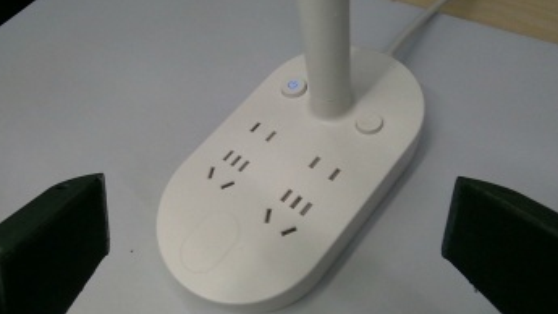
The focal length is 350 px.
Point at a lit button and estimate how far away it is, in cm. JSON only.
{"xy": [291, 86], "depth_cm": 21.8}
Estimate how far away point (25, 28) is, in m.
0.43
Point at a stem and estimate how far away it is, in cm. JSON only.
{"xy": [322, 38], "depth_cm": 15.5}
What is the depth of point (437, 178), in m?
0.20
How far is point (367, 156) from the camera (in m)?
0.18
